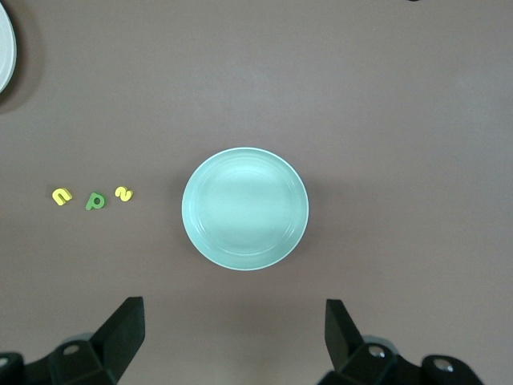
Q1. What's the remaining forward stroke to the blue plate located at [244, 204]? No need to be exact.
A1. 34 centimeters

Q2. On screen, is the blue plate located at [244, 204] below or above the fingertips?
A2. above

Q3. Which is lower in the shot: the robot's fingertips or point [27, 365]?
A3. point [27, 365]

